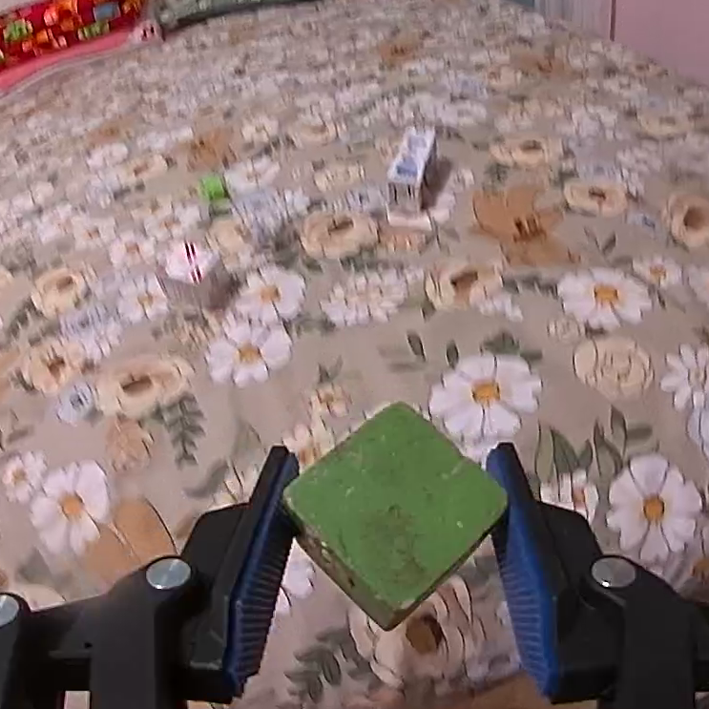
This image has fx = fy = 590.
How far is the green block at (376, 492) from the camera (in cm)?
10.4
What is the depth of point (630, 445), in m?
0.386
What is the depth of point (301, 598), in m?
0.335
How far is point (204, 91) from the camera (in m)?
1.089
